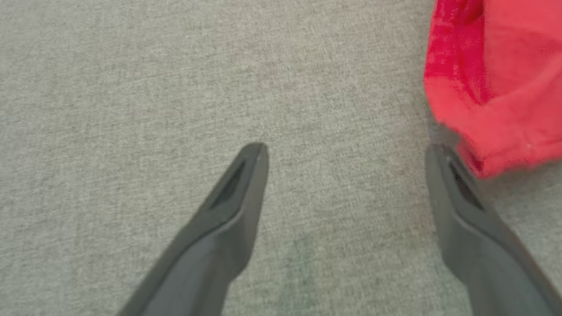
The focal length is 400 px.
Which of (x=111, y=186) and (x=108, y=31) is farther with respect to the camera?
(x=108, y=31)

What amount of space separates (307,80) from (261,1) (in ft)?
0.213

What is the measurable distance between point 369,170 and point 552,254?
6.6 cm

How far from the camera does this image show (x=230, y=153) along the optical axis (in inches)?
6.21

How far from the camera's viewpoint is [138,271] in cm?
13.9

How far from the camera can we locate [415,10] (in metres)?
0.184

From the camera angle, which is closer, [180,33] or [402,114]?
[402,114]

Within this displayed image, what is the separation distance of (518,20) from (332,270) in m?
0.117

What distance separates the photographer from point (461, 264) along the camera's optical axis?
0.258 feet

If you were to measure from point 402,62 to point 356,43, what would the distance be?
0.96 inches

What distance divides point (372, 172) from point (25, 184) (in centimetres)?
13.4

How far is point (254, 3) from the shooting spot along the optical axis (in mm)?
208

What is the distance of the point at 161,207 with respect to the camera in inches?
5.91

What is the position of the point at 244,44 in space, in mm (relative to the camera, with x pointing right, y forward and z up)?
(-16, 191, 55)

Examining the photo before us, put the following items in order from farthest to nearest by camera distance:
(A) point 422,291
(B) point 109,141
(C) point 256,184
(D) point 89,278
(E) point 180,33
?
(E) point 180,33
(B) point 109,141
(D) point 89,278
(A) point 422,291
(C) point 256,184

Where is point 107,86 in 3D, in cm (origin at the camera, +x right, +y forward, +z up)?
(-7.7, 19.0, 3.3)

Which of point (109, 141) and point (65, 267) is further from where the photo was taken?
point (109, 141)

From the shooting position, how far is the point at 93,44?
8.27 inches

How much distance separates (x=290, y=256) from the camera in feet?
0.436

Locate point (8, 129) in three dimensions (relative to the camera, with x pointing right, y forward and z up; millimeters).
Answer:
(-117, 186, 13)

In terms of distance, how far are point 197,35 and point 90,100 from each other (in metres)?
0.057

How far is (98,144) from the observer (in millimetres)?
171

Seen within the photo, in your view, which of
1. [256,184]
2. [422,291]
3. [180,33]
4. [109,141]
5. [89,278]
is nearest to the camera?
[256,184]
